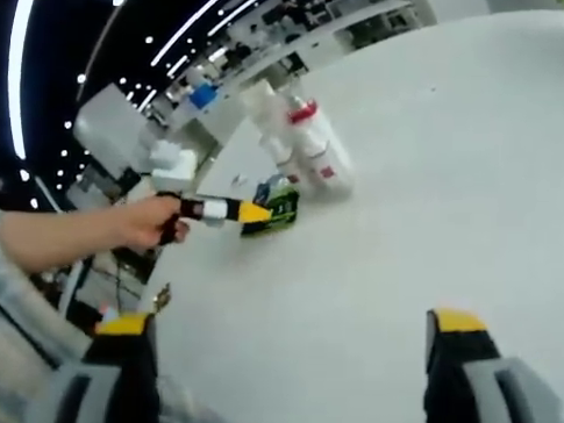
Input: Is the spot at pixel column 315, row 37 set back farther from the camera than the spot at pixel column 371, row 330?
Output: Yes
Input: Report the depth value at the spot at pixel column 406, row 267.
Output: About 214 mm
Input: Camera-to-spot at pixel column 180, row 241 range?
Output: About 356 mm
Input: Say the depth of the spot at pixel column 430, row 45.
Output: About 482 mm
Input: Under 5500 mm from the camera, the spot at pixel column 95, row 152?
Output: Yes
Input: Give the depth of the spot at pixel column 494, row 148 relative to the camera.
Output: About 213 mm
